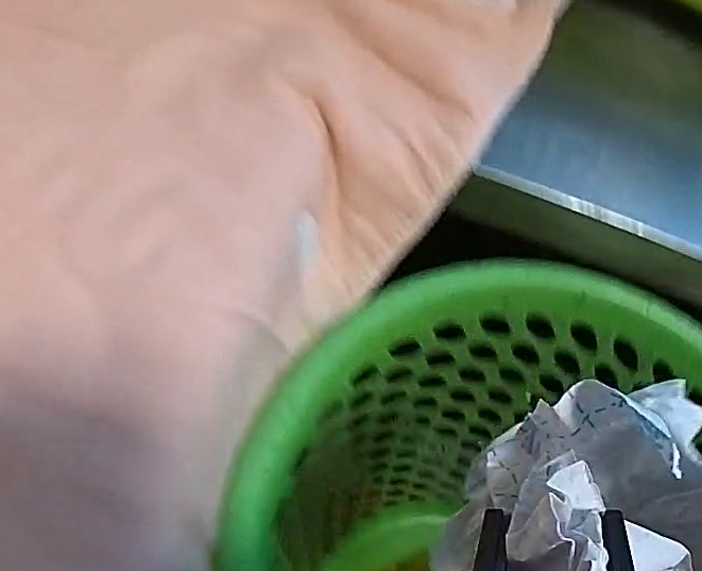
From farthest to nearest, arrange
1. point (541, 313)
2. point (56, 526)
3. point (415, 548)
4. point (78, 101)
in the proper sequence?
1. point (415, 548)
2. point (541, 313)
3. point (78, 101)
4. point (56, 526)

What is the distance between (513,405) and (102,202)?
0.24 metres

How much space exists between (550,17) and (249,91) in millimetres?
172

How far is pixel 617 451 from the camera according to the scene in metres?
0.12

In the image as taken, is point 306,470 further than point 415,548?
No

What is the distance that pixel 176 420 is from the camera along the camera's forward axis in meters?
0.19

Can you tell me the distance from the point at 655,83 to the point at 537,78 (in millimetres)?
91

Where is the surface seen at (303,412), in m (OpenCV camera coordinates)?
(-0.018, 0.044, 0.234)

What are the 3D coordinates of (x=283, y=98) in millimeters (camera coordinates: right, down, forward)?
(-32, -78, 269)

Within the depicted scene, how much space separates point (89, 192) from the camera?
229 mm

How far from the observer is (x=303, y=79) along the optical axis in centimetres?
27.6

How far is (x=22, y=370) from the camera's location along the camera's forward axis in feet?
0.61

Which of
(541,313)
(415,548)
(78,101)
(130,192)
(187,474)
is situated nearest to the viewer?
(187,474)

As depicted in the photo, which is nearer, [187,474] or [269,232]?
[187,474]

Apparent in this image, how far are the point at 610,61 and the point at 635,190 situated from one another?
117mm

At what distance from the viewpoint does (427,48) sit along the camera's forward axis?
0.30 m

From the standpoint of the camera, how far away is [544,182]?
0.933ft

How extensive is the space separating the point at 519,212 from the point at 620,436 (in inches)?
7.04

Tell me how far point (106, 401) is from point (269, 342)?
64mm

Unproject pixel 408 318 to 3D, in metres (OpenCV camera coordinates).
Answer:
(0.023, 0.013, 0.267)

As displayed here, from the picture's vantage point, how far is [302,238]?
25.4cm

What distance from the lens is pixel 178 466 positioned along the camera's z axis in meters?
0.18

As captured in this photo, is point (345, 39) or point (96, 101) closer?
point (96, 101)
